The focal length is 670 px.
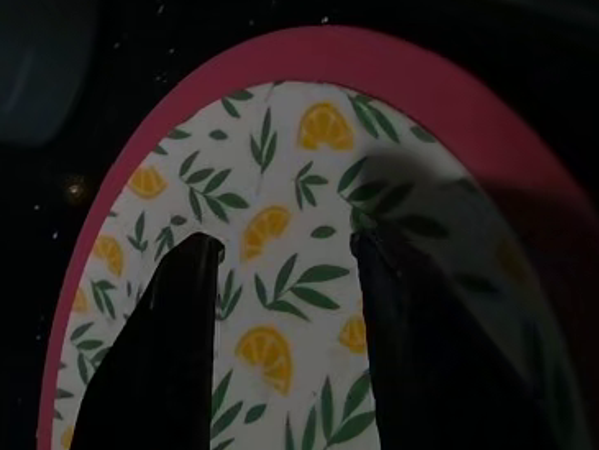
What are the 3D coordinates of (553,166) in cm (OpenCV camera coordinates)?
(4.3, -1.0, 11.9)

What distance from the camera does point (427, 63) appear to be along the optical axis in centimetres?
14.2

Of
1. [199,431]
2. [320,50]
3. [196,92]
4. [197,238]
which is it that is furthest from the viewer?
[196,92]

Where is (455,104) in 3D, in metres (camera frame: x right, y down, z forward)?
(0.031, -0.025, 0.136)

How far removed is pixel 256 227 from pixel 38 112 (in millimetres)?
164

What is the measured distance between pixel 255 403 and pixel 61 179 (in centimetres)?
17.9

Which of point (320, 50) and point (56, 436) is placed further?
point (56, 436)

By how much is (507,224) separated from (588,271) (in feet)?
0.06

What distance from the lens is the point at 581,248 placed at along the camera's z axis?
0.11 meters

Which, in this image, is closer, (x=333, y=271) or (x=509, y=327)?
(x=509, y=327)

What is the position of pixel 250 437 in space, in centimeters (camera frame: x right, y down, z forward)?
(-1.4, 5.7, 18.4)

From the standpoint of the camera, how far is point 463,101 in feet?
0.44

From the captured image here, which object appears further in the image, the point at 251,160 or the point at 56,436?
the point at 56,436

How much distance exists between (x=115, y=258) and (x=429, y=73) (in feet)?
0.47

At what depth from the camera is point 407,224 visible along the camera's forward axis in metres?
0.15

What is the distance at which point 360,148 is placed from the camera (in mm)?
162

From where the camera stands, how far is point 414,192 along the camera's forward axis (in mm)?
149

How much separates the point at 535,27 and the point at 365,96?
1.70 inches

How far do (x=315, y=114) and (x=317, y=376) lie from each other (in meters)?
0.07

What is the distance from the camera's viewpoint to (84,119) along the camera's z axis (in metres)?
0.30

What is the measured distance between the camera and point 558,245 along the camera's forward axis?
0.385ft

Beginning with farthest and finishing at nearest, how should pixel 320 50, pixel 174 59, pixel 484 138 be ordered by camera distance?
pixel 174 59 > pixel 320 50 > pixel 484 138

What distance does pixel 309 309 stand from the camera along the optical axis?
17.6 cm
